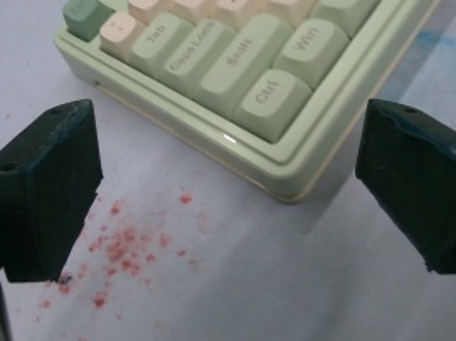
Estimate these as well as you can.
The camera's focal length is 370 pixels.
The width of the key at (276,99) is 16 millimeters.
